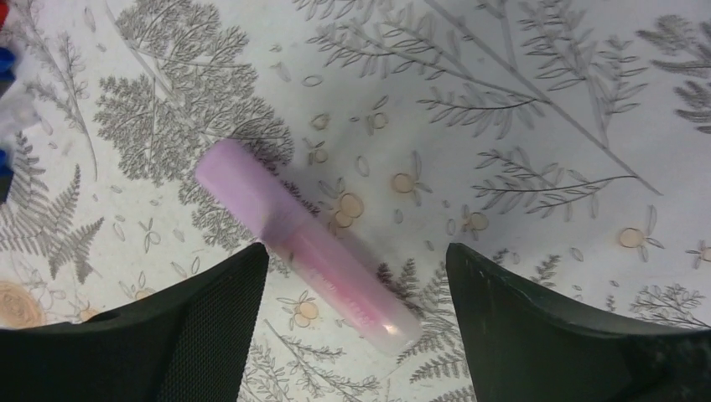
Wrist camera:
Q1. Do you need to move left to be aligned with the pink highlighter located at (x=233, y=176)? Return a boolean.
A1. true

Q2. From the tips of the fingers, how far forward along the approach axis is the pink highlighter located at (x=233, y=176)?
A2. 0.018 m

